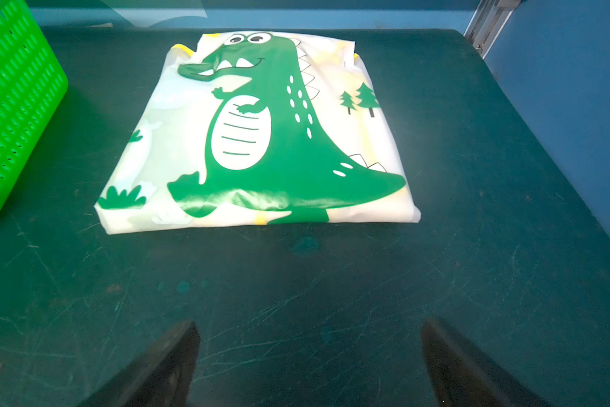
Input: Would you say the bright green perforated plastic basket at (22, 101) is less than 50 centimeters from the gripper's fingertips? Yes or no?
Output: Yes.
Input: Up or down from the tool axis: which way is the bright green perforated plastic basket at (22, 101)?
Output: Up.
